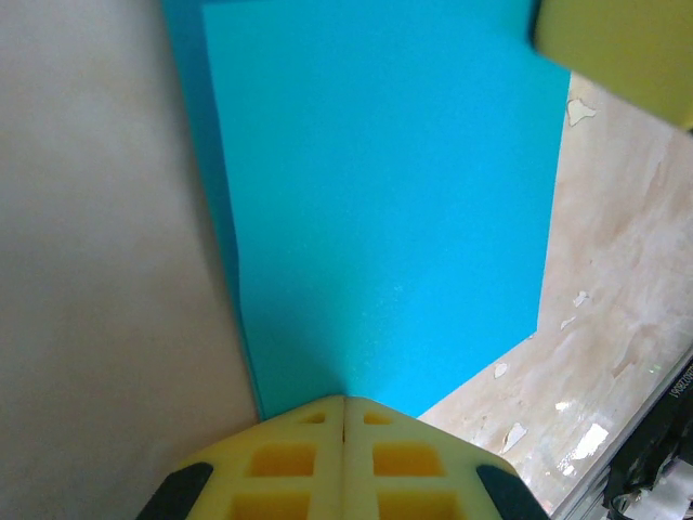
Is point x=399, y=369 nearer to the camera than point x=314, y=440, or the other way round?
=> point x=314, y=440
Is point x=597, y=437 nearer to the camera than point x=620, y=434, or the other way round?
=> point x=597, y=437
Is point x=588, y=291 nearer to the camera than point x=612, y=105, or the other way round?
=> point x=612, y=105
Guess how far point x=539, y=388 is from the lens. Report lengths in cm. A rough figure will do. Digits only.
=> 16
